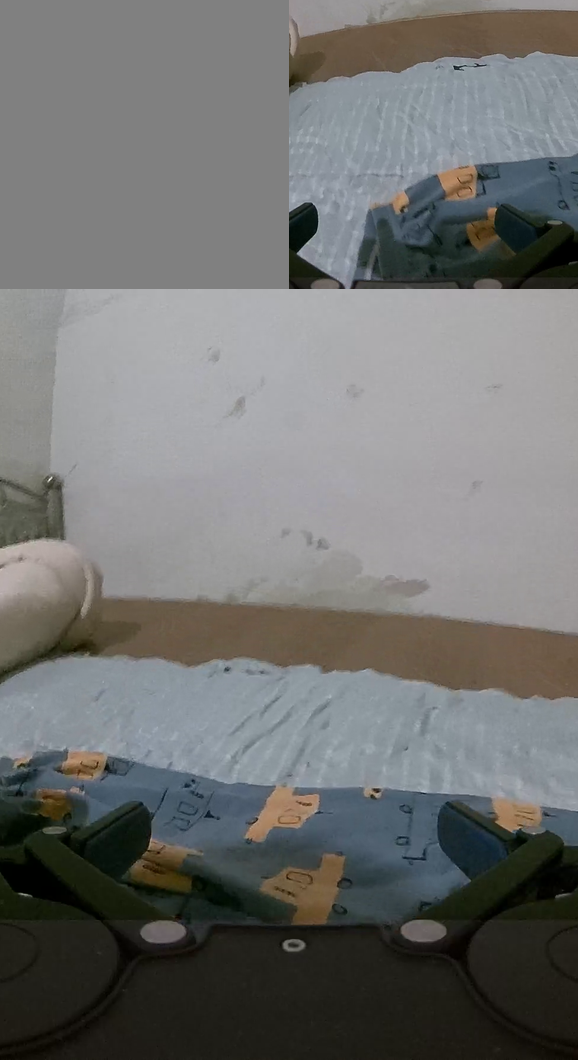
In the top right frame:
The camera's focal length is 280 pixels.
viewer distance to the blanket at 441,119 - 40.8 centimeters
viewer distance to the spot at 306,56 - 98.3 centimeters
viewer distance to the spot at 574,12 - 103.2 centimeters
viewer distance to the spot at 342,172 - 34.5 centimeters
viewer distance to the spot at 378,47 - 90.3 centimeters
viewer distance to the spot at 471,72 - 50.8 centimeters
